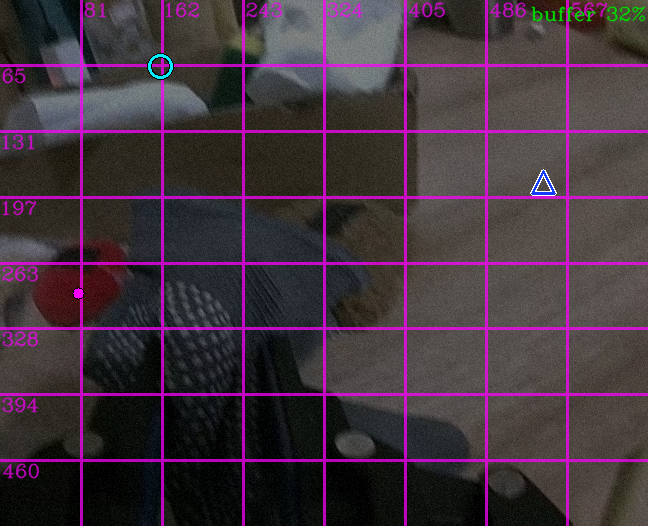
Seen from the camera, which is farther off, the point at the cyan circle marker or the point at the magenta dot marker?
When the point at the cyan circle marker and the point at the magenta dot marker are compared by camera distance, the farther is the point at the cyan circle marker.
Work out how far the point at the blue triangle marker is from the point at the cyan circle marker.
Going straight from the point at the blue triangle marker to the point at the cyan circle marker covers 25.5 cm.
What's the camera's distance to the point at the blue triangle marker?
The point at the blue triangle marker has a depth from the camera of 25.5 cm.
